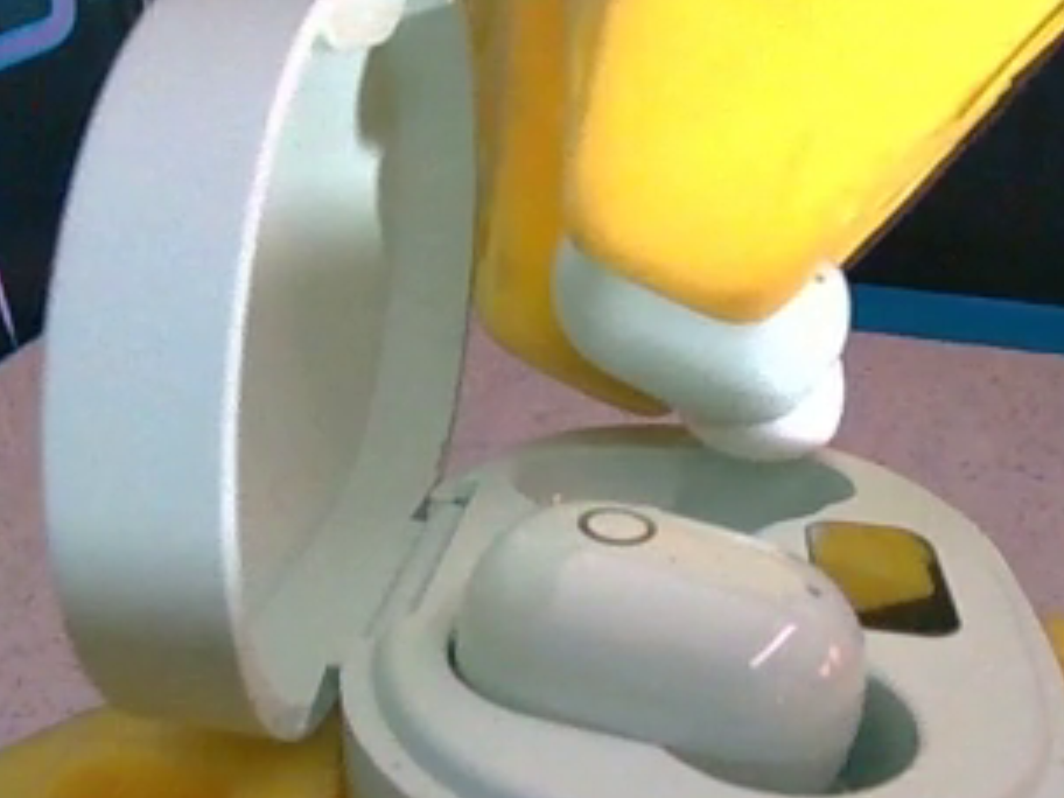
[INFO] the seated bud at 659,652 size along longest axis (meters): 0.02
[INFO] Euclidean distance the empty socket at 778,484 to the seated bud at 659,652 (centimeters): 3
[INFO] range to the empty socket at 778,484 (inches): 4
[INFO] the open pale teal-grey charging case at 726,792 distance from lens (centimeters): 6
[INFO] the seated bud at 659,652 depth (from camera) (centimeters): 6
